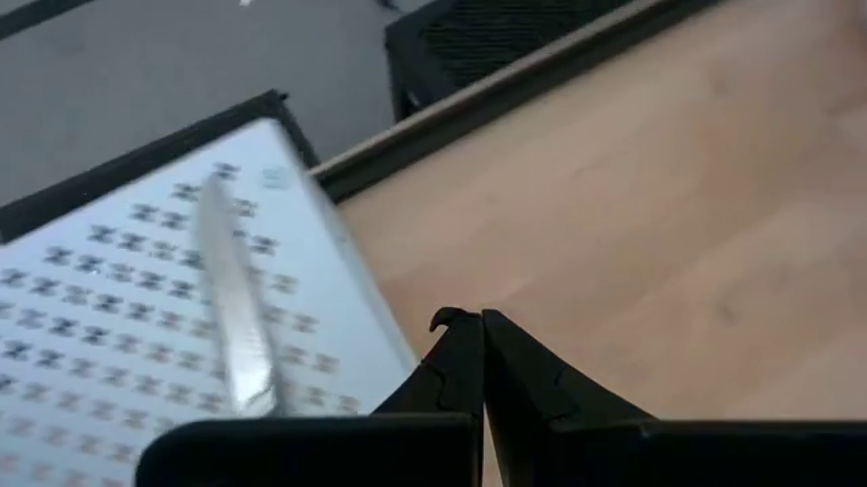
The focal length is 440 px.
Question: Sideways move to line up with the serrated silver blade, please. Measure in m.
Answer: left: 0.078

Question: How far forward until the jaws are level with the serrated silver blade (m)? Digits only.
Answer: 0.035

